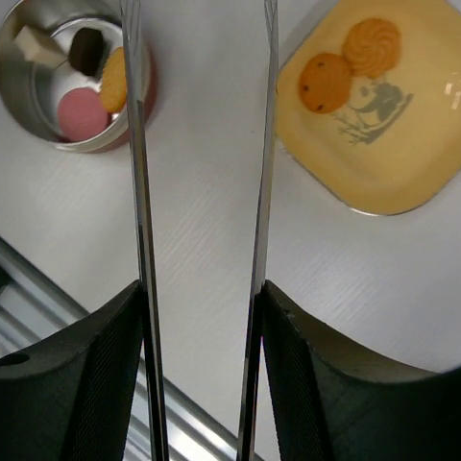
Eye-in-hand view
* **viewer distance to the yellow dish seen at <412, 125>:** 287 millimeters
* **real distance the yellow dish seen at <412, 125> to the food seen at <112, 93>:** 232 millimeters
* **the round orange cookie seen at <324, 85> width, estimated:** 39 millimeters
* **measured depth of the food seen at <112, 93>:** 290 millimeters
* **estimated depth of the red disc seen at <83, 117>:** 305 millimeters
